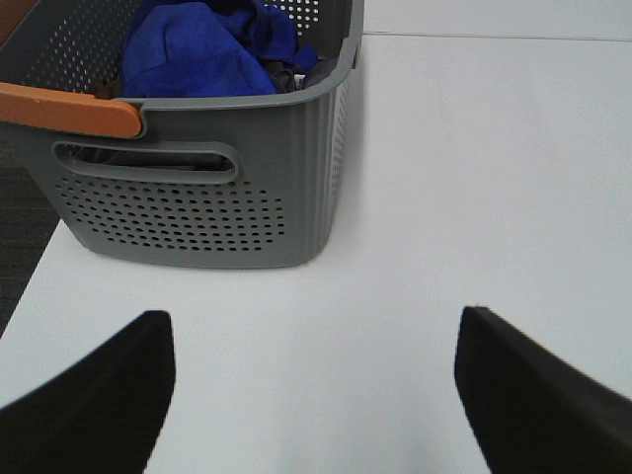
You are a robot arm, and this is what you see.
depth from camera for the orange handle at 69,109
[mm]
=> around 282 millimetres
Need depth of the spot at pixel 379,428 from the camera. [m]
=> around 0.347 metres
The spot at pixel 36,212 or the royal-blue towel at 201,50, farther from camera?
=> the spot at pixel 36,212
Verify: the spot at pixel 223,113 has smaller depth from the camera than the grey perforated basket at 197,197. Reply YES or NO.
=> YES
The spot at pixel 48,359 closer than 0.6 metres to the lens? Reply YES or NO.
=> YES
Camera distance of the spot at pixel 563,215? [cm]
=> around 47.0 centimetres
